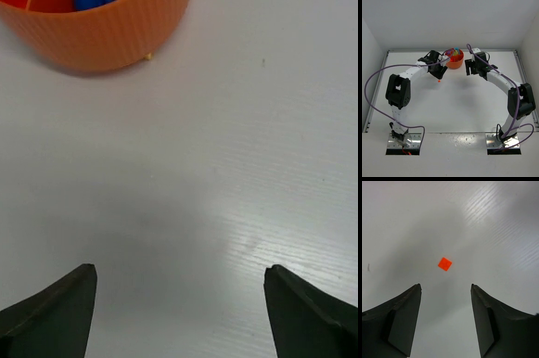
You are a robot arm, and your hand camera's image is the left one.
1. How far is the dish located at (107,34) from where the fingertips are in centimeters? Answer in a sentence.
That's about 15.2 cm.
